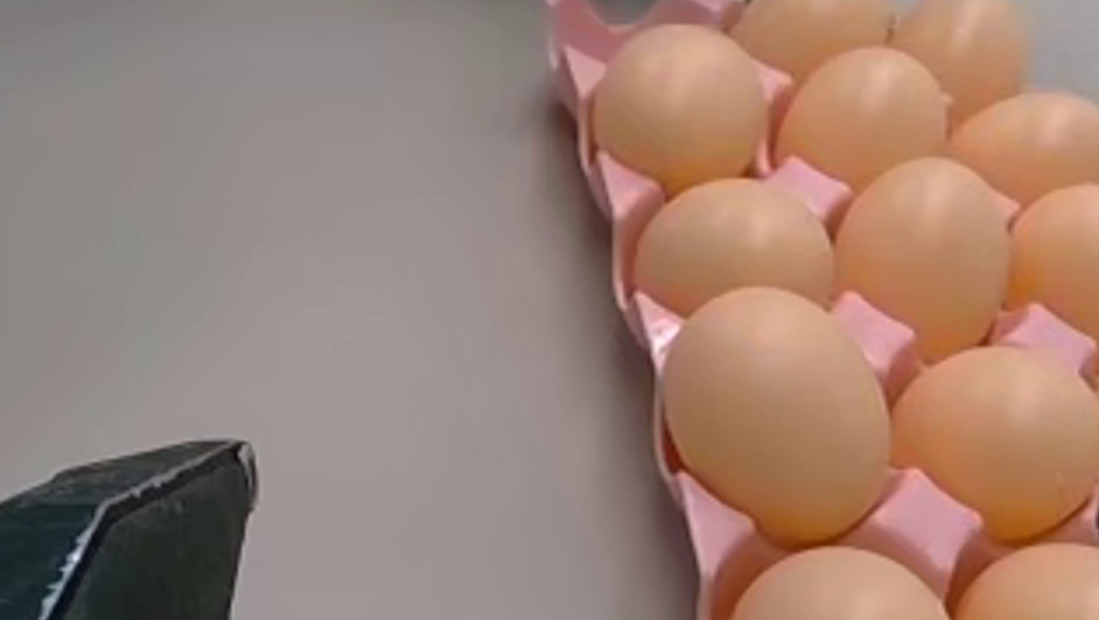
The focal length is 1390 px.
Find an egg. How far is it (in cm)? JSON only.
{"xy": [775, 415], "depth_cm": 24.8}
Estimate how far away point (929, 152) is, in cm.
33.2
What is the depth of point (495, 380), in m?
0.305
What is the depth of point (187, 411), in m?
0.278
